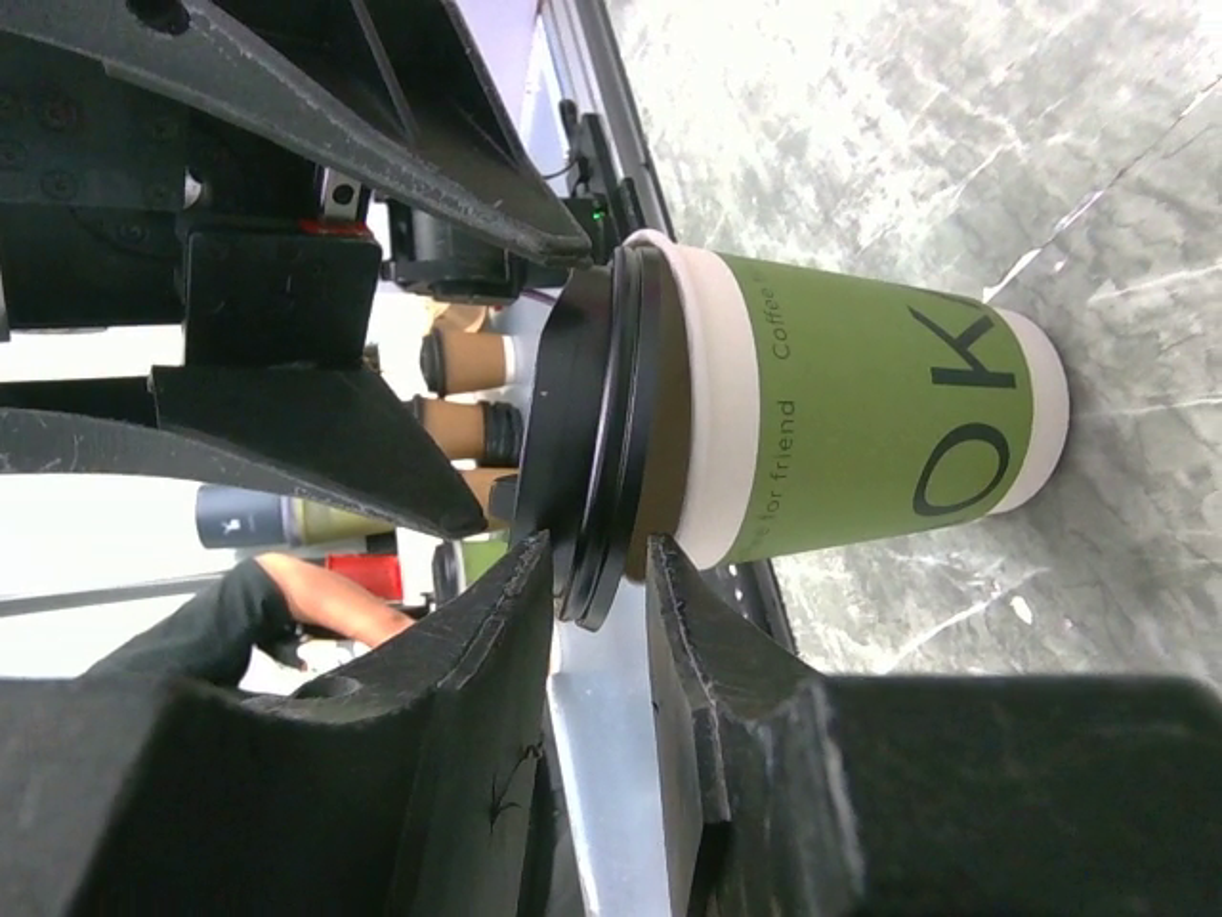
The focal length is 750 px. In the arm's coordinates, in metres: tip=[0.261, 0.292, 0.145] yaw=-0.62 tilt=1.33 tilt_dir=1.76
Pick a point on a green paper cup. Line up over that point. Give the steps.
Green paper cup: at (867, 409)
Going straight down, the gripper lands at: (616, 545)
Error right in the image ~ 0.004 m
Error up in the image ~ 0.026 m
Image right, in the arm's axes = (cos(yaw), sin(yaw)) = (cos(-0.62), sin(-0.62)) = (0.814, -0.581)
Image up, in the arm's axes = (-sin(yaw), cos(yaw)) = (0.581, 0.814)
Move = error right * image right + error up * image up = 0.004 * (0.814, -0.581) + 0.026 * (0.581, 0.814) = (0.018, 0.019) m
Target = tip + move = (0.261, 0.292) + (0.018, 0.019) = (0.279, 0.311) m
Distance to move = sqrt(0.018**2 + 0.019**2) = 0.026 m
Already lined up (within 0.02 m)? 0.026 >= 0.02, so no
